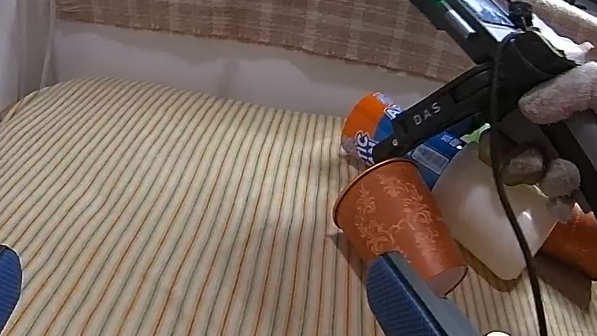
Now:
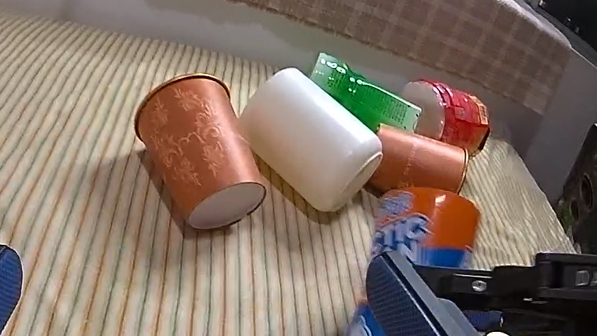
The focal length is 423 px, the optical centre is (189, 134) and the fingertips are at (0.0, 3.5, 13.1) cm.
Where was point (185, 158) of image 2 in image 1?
[397, 245]
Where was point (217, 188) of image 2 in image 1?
[431, 274]
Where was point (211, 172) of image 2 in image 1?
[425, 259]
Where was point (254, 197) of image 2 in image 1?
[455, 278]
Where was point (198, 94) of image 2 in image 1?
[402, 180]
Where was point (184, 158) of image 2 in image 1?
[396, 245]
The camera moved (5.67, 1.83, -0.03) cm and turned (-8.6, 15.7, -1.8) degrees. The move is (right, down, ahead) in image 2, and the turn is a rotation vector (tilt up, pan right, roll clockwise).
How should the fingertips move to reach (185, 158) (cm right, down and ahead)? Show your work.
In image 1: (397, 245)
Lens distortion: too large to triangulate
Estimated depth: about 24.9 cm
Right of the camera = (x - centre x) * depth / focal length = (185 - 189) * 24.9 / 423 = -0.2 cm
Down from the camera = (y - centre y) * depth / focal length = (158 - 134) * 24.9 / 423 = 1.4 cm
From the fingertips = (right, down, depth) - fingertips = (-0.2, 1.4, 24.9) - (0.0, 3.5, 13.1) = (-0.2, -2.1, 11.8) cm
Between the fingers? no
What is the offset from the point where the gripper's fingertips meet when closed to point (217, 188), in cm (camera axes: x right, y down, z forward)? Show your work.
In image 1: (431, 274)
Lens distortion: too large to triangulate
Estimated depth: about 23.5 cm
Right of the camera = (x - centre x) * depth / focal length = (217 - 189) * 23.5 / 423 = 1.6 cm
Down from the camera = (y - centre y) * depth / focal length = (188 - 134) * 23.5 / 423 = 3.0 cm
From the fingertips = (right, down, depth) - fingertips = (1.6, 3.0, 23.5) - (0.0, 3.5, 13.1) = (1.6, -0.5, 10.4) cm
Between the fingers? no
